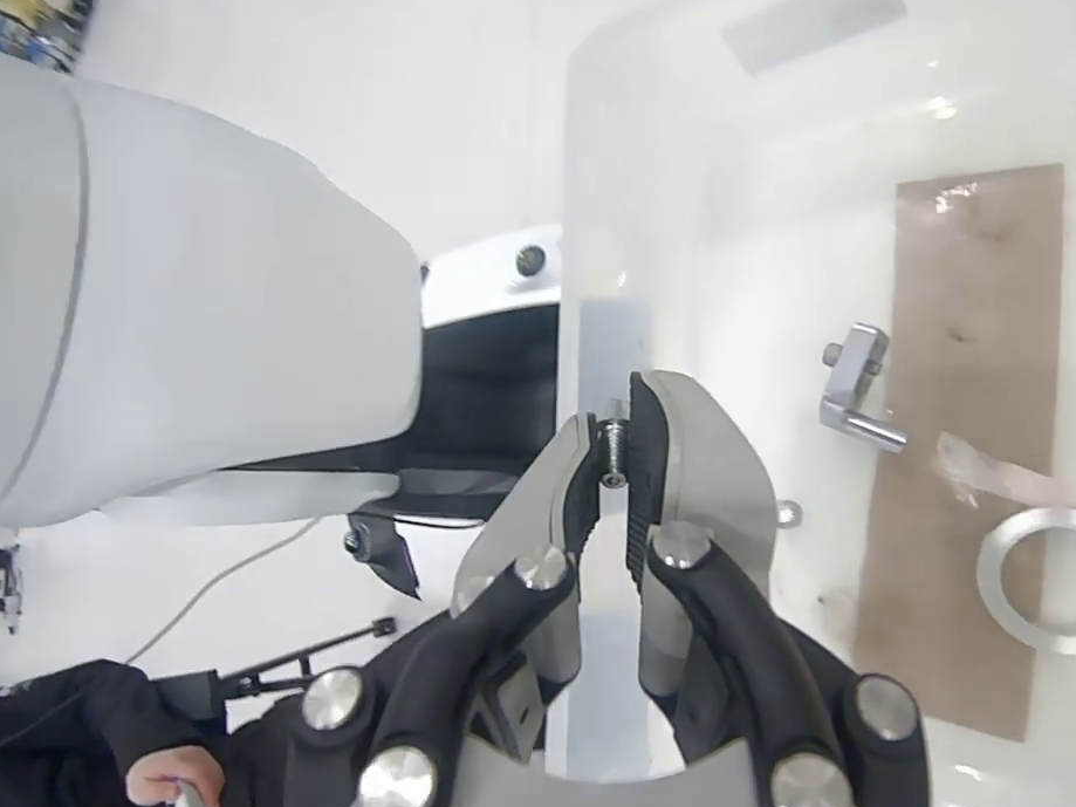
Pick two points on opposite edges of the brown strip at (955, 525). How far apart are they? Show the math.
True size ~ 21.4 cm
Edges: (938, 716), (988, 173)
Apparent size = sqrt((988 - 938)**2 + (716 - 173)**2) = 545 px
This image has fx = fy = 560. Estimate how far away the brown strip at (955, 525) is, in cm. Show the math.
Depth = focal length * true size / apparent size = 560 * 21.4 / 545 = 22.0 cm
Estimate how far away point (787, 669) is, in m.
0.070
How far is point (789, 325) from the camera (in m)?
0.259
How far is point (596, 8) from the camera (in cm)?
131.4
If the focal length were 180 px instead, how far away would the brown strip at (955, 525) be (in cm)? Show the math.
Depth = focal length * true size / apparent size = 180 * 21.4 / 545 = 7.1 cm
